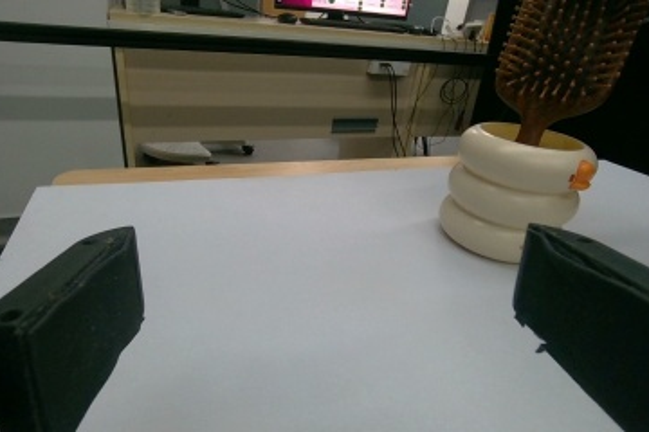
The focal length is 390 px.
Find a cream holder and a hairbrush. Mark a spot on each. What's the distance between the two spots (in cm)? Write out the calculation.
Cream holder: at (516, 182), depth ≈ 29.2 cm
Hairbrush: at (563, 54), depth ≈ 28.4 cm
Gap in the image plane ≈ 9.8 cm
Depth gap = 29.2 - 28.4 = 0.8 cm
Distance = sqrt(gap in the image plane^2 + depth gap^2) = sqrt(9.8^2 + 0.8^2) = 9.8 cm
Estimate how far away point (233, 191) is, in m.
0.404
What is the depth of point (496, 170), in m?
0.297
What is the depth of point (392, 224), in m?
0.371
